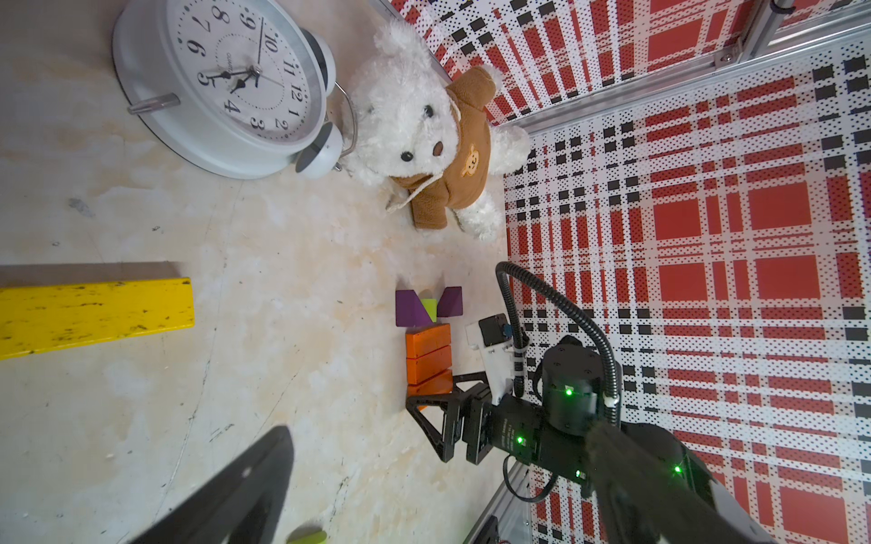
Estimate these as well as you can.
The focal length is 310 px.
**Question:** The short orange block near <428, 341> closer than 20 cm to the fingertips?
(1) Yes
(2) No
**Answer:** (2) No

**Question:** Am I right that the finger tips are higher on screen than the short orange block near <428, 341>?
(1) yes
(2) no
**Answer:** (2) no

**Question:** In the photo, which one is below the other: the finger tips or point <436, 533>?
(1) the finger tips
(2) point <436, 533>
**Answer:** (2) point <436, 533>

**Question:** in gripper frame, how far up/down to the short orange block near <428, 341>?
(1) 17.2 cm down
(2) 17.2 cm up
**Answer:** (1) 17.2 cm down

